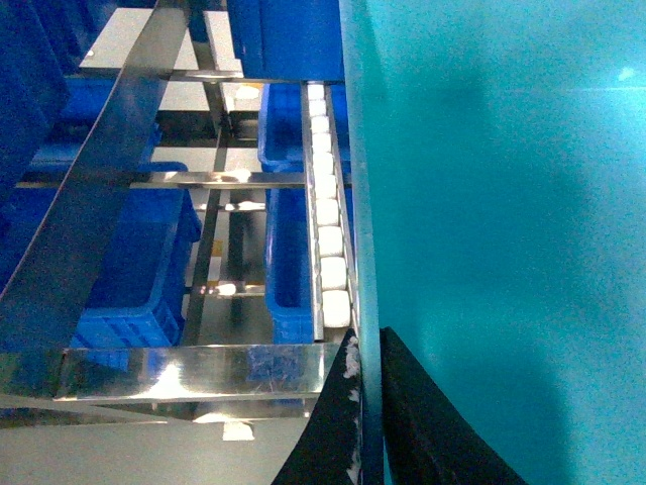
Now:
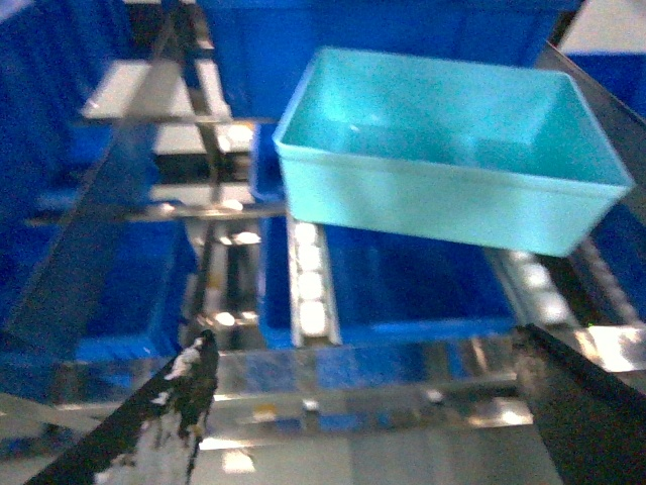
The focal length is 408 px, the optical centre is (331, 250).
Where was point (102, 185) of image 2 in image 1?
[101, 148]
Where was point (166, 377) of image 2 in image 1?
on the gripper
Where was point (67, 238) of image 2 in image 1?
[62, 210]
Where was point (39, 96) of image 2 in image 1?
[29, 42]
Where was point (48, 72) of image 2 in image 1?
[38, 13]
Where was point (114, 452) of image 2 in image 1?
on the gripper
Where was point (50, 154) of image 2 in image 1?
[43, 109]
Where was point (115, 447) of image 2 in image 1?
on the gripper
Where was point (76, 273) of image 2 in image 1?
[73, 248]
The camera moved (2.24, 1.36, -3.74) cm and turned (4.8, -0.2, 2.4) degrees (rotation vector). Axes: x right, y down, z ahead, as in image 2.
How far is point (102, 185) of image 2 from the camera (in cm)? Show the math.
Same point in image 1: (101, 148)
Lens distortion: small
Corrected for the turn = (101, 148) rotated by (-4.8, 0.2, -2.4) degrees = (103, 193)
Parallax in y = 193 − 185 = 8 px, too small to triangulate
Depth ≈ 42.1 cm
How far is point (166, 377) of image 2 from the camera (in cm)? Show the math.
Same point in image 1: it moves with the camera, so can't triangulate
Depth ≈ 7.8 cm
